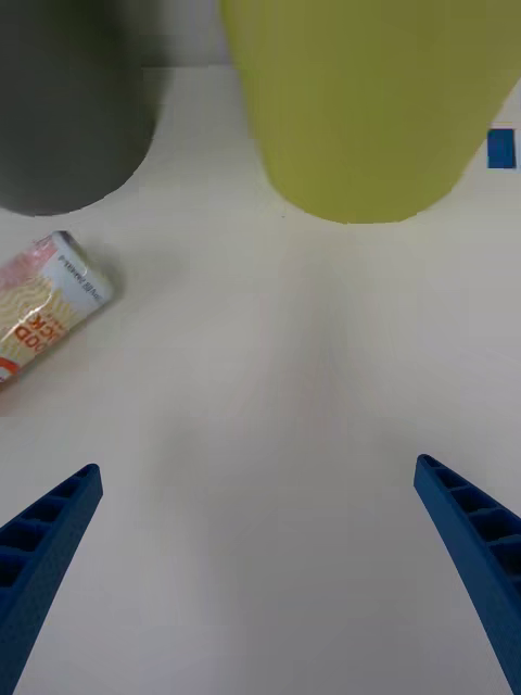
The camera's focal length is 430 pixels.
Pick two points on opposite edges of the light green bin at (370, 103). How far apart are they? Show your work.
Physical span ≈ 14.4 cm
Opposite edges: (248, 111), (498, 111)
Span in the image = 498 − 248 = 250 px
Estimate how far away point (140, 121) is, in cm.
32.4
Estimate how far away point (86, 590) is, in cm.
22.9
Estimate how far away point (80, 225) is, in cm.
32.4
